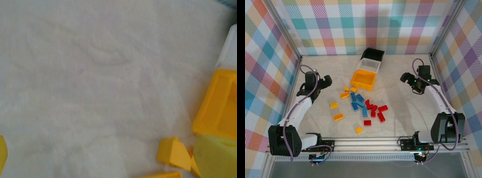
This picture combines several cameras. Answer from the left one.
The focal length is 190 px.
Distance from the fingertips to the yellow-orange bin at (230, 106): 32.8 cm.
